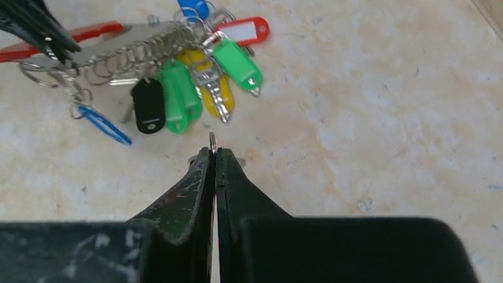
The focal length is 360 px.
If the dark key at (147,92) were turned to face the red tag at (247,31), would it be facing to the left or right in the photo?
Right
Suppose an object were set at the exact midpoint of the dark key at (147,92) and the red tag at (247,31). Would it show up right of the dark key at (147,92) in the image?
Yes
